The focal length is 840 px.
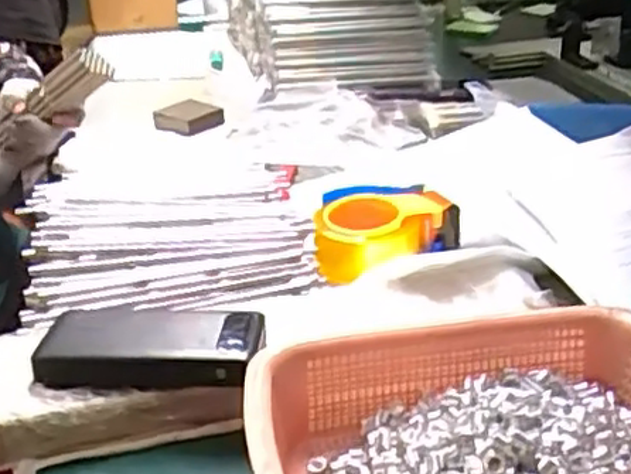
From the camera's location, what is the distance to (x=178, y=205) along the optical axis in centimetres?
79.4

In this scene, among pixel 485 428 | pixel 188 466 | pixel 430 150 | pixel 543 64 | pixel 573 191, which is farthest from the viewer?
pixel 543 64

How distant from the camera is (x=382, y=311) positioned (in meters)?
0.70

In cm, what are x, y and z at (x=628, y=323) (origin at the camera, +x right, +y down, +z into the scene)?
(21.9, 6.0, 57.9)

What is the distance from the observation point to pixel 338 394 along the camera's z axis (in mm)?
584

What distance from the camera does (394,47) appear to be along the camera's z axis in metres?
1.24

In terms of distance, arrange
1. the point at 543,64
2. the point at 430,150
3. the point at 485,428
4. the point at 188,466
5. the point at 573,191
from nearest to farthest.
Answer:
the point at 485,428, the point at 188,466, the point at 573,191, the point at 430,150, the point at 543,64

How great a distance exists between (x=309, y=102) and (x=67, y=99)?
358 mm

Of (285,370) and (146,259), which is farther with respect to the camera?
(146,259)

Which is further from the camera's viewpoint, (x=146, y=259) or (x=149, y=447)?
(x=146, y=259)

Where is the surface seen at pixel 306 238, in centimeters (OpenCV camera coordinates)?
(-0.8, 0.1, 77.4)

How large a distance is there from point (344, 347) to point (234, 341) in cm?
8.1

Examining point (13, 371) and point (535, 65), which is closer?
point (13, 371)

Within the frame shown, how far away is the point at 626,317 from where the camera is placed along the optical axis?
58.8 centimetres

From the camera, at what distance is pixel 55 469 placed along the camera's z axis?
1.864 feet

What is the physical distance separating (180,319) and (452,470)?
22.8cm

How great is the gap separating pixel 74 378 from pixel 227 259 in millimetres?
190

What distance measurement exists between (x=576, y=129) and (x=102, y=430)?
2.381ft

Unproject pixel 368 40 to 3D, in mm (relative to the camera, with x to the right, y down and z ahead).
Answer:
(78, -288, 1233)

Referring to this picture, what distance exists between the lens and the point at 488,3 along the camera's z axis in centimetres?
190.6

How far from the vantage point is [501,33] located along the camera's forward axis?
167.7 cm

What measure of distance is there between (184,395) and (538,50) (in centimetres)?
116.3

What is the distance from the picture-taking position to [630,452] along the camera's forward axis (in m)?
0.54
